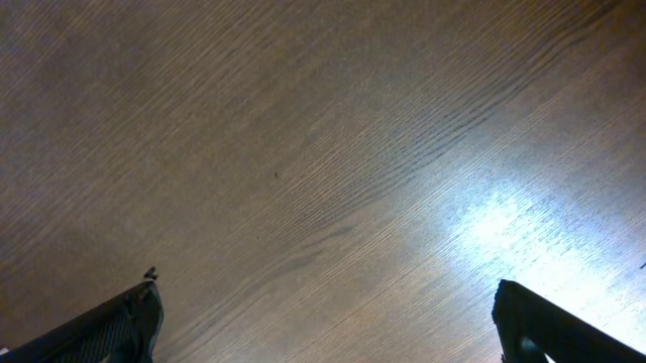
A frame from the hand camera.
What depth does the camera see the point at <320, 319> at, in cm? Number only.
32.7
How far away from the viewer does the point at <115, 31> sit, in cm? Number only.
25.7
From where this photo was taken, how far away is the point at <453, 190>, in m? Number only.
0.304
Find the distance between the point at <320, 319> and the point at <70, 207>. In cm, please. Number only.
25.2
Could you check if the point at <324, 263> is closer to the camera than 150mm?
no
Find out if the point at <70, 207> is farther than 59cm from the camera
no
